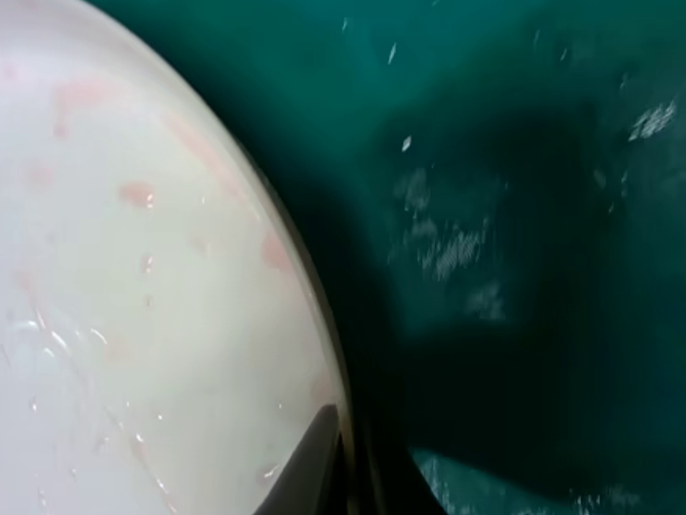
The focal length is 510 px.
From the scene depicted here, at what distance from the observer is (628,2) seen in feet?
0.260

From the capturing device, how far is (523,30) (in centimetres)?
8.5

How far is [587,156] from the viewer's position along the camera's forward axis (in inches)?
3.32

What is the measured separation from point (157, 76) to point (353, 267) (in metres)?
0.056

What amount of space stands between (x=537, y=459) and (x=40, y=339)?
11.2 centimetres

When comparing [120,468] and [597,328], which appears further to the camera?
[120,468]

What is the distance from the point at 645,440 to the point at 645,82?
0.060 metres

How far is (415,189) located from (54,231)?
81mm

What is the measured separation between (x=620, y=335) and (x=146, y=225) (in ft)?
0.304

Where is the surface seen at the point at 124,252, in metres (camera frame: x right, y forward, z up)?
(-0.046, 0.109, 0.001)

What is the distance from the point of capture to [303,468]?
6.9 cm

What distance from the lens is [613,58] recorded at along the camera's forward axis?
0.266ft

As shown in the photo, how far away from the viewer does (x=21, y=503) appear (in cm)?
12.9

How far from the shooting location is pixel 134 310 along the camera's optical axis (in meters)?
0.110

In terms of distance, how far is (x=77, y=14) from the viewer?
0.106 metres

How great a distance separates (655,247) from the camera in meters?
0.083

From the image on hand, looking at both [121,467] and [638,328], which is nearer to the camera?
[638,328]

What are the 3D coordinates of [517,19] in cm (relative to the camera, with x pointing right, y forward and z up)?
(3.0, 8.5, 4.1)

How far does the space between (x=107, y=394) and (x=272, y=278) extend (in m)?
0.050

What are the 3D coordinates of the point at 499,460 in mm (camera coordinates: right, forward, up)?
(30, 97, -39)
